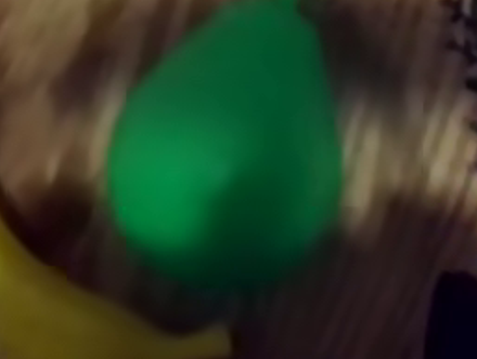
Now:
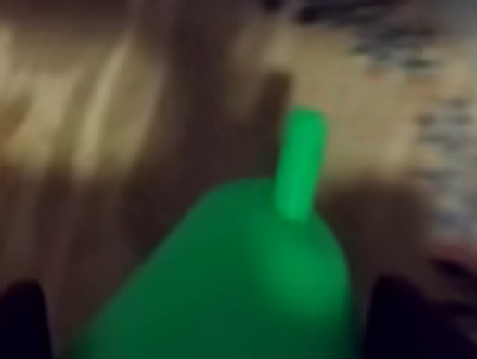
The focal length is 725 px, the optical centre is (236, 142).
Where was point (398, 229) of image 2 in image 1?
[432, 94]
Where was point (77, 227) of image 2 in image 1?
hidden
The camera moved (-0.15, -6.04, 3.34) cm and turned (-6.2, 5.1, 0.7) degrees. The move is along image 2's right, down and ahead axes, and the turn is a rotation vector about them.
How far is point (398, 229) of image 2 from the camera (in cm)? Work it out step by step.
In image 1: (432, 94)
Lens distortion: too large to triangulate
Estimated depth ≈ 18.1 cm
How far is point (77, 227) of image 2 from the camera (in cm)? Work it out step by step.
In image 1: hidden, so can't triangulate
Estimated depth ≈ 18.9 cm
